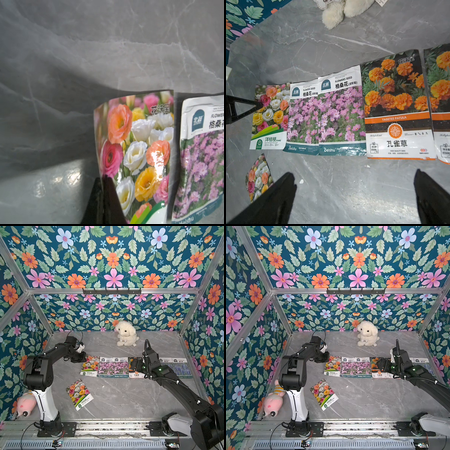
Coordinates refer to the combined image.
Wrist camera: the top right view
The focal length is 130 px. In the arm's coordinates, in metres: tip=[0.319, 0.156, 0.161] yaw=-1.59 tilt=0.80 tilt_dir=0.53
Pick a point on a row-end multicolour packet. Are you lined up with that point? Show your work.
Row-end multicolour packet: at (270, 117)
Where the gripper would land if lowered vertically: (392, 153)
Gap right in the picture ~ -0.355 m
Gap up in the picture ~ 0.075 m
Picture right, in the arm's axes = (cos(yaw), sin(yaw)) = (cos(-1.59), sin(-1.59)) = (-0.019, -1.000)
Picture up, in the arm's axes = (-sin(yaw), cos(yaw)) = (1.000, -0.019)
Move = gap right * picture right + gap up * picture up = -0.355 * (-0.019, -1.000) + 0.075 * (1.000, -0.019) = (0.082, 0.354) m
Goal = tip + move = (0.319, 0.156) + (0.082, 0.354) = (0.401, 0.510) m
Distance to move = sqrt(0.082**2 + 0.354**2) = 0.363 m
Lined up (within 0.02 m)? 0.363 >= 0.02, so no
